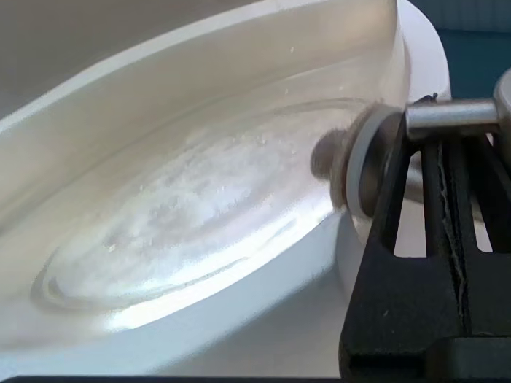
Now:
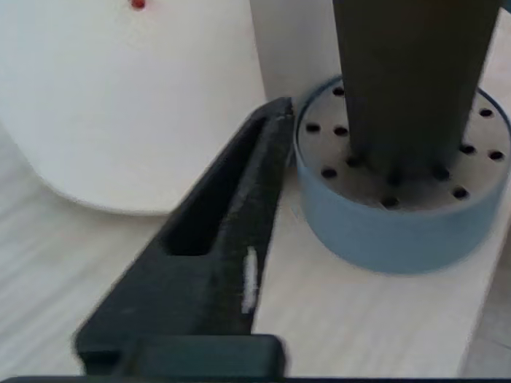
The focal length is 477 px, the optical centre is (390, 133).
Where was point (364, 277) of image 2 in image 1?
out of view
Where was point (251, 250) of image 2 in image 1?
on the gripper
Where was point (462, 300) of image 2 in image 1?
out of view
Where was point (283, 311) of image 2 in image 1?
out of view
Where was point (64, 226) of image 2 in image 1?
out of view
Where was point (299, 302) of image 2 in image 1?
out of view
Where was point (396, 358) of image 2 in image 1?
out of view
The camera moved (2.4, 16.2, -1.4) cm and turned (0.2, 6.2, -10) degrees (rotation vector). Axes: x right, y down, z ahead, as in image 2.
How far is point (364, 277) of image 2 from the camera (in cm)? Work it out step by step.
In image 1: out of view, so can't triangulate
Depth ~ 25.8 cm
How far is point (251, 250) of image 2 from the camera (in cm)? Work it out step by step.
In image 1: it moves with the camera, so can't triangulate
Depth ~ 9.6 cm
